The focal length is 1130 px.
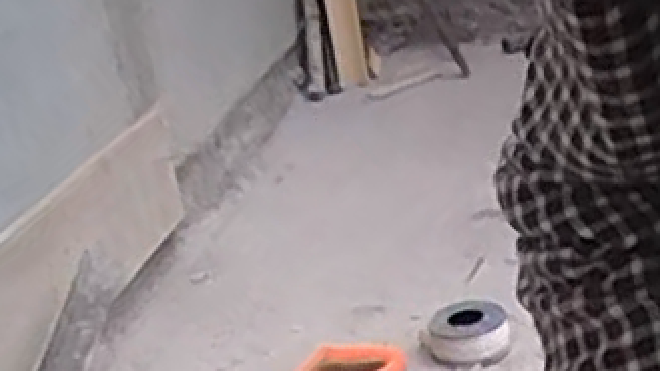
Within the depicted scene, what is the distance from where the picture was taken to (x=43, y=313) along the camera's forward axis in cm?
102.5

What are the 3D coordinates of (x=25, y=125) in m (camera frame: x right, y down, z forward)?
(-0.356, -0.070, 1.358)

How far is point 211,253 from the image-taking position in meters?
1.593

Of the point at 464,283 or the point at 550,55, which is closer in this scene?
the point at 550,55

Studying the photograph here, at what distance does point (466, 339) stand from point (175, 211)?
0.518 metres

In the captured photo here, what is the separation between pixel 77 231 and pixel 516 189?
789 millimetres

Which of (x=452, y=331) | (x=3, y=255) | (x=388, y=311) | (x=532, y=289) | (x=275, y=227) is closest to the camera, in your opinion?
(x=532, y=289)

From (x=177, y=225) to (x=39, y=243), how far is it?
1.671 ft

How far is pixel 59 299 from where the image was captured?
1027mm

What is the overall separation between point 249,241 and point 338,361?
0.488 m

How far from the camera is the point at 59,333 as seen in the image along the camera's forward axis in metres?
0.946

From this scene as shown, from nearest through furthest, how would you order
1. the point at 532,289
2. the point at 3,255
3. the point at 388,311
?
the point at 532,289 → the point at 3,255 → the point at 388,311

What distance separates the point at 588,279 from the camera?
37.9cm

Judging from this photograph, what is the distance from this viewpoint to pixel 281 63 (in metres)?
2.467

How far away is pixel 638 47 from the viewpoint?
11.66 inches

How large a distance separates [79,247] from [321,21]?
1.623 meters

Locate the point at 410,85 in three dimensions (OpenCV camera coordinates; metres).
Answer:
(0.184, -0.229, 2.579)

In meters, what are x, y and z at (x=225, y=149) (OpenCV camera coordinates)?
(-0.169, -0.059, 1.863)

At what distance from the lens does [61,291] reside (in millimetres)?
1032

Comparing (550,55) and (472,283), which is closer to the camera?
(550,55)

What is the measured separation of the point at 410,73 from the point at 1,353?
1.771 metres

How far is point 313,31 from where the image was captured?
8.560 ft
